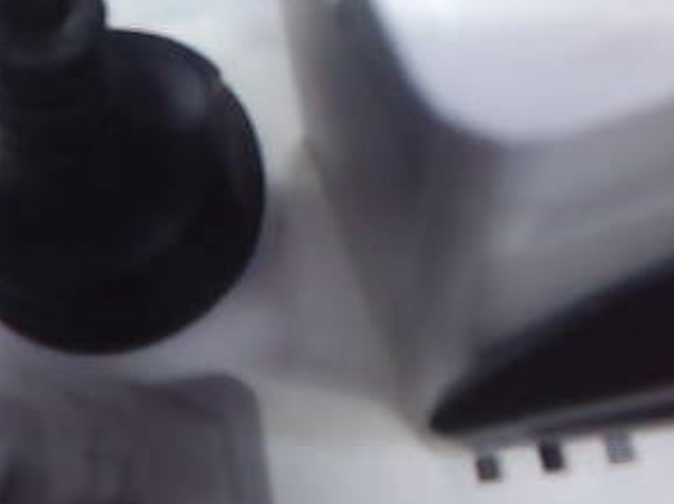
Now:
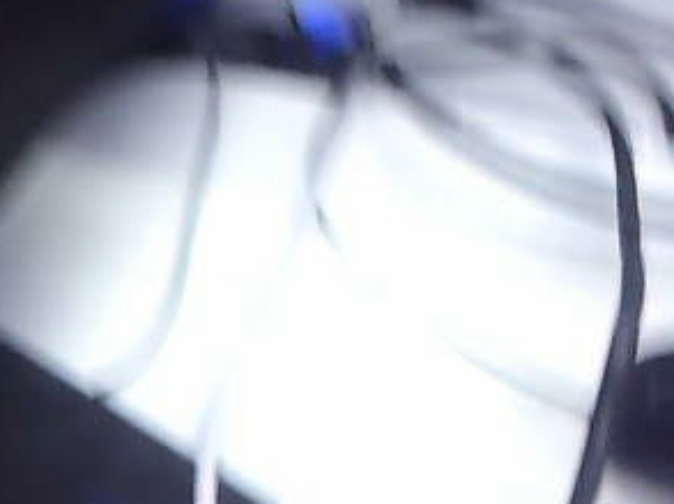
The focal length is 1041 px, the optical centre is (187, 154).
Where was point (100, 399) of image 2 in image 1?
out of view
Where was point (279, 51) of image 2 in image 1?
out of view
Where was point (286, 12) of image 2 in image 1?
out of view
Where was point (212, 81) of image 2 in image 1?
out of view
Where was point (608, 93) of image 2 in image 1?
out of view
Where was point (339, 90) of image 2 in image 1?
out of view
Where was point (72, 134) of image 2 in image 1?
out of view
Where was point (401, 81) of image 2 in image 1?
out of view
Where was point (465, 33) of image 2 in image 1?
out of view
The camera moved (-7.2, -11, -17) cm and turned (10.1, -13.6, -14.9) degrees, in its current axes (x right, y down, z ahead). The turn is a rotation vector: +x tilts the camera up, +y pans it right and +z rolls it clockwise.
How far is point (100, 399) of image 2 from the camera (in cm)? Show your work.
In image 1: out of view, so can't triangulate
Depth ≈ 41.1 cm
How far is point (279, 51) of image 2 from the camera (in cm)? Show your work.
In image 1: out of view, so can't triangulate
Depth ≈ 57.8 cm
